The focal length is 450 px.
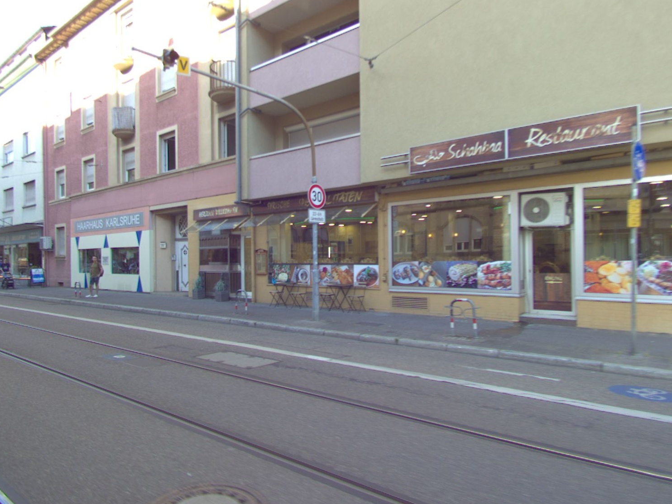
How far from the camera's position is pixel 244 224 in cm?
1610

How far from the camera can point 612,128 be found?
331 inches

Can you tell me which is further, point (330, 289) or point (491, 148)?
point (330, 289)

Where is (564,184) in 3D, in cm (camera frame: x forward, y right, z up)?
(968, 460, 132)

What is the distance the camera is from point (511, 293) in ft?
33.7

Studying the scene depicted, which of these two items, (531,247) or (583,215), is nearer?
(583,215)

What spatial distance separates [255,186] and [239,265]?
11.4 feet

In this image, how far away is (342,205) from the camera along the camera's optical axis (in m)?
12.8

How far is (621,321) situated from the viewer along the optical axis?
30.0ft

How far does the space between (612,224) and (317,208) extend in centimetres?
718

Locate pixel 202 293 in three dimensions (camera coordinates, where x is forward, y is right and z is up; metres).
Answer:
(16.45, -5.01, -1.50)

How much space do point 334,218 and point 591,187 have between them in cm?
572

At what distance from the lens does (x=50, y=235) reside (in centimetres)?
2553

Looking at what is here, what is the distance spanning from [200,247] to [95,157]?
9575mm

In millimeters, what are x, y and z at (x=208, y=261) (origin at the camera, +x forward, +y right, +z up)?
(17182, -4966, -385)

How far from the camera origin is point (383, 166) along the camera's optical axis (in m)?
11.3

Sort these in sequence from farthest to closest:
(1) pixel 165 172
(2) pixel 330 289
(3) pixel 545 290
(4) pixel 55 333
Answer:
1. (1) pixel 165 172
2. (2) pixel 330 289
3. (3) pixel 545 290
4. (4) pixel 55 333

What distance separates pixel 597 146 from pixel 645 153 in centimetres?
84

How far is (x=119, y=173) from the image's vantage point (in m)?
20.8

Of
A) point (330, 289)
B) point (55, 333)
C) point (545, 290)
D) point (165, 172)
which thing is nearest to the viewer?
point (55, 333)

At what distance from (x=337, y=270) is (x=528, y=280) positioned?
16.1ft

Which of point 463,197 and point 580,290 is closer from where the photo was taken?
point 580,290

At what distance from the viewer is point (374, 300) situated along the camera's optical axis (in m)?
12.3
